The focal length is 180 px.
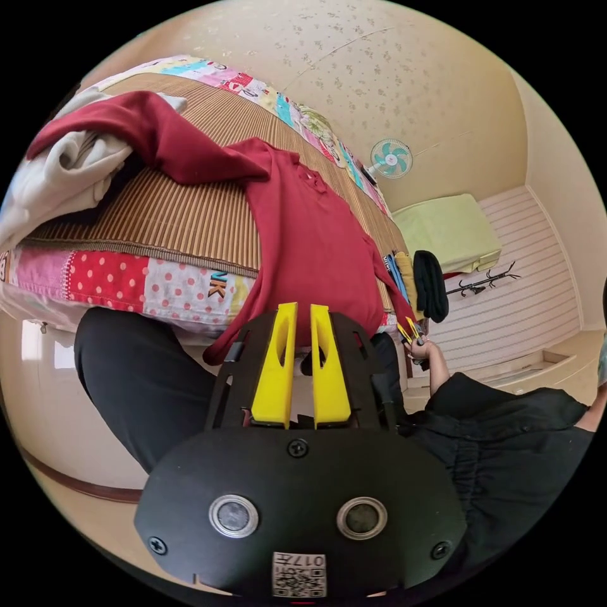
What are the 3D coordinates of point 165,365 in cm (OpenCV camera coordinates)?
(-17.3, 6.6, 17.3)

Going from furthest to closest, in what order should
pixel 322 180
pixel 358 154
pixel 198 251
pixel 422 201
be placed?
pixel 422 201, pixel 358 154, pixel 322 180, pixel 198 251

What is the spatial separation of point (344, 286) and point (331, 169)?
751 mm

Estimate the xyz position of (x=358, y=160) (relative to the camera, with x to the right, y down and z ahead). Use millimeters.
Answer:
(550, -1579, 1423)

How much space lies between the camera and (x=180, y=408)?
0.506 feet

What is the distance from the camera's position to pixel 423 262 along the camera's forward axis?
2.449 ft

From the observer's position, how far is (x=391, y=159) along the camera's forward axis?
119.5 centimetres

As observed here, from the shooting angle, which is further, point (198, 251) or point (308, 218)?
point (308, 218)

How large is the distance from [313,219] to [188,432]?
502 millimetres

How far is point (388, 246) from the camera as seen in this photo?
1016mm

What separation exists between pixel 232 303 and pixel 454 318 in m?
3.003

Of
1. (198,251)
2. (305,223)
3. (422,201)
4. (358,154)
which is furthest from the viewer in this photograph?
(422,201)

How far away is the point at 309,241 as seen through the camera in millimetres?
397

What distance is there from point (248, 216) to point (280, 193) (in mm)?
94

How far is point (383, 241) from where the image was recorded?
96.3cm

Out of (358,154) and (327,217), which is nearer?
(327,217)

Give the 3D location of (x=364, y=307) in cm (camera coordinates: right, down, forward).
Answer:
(18.1, -1.1, 53.6)

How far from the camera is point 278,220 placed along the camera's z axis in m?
0.312

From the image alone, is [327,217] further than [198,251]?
Yes

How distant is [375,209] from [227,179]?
1184 millimetres

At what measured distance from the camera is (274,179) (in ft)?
1.079

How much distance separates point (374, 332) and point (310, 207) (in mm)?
476

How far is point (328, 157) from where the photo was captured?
83.3 centimetres
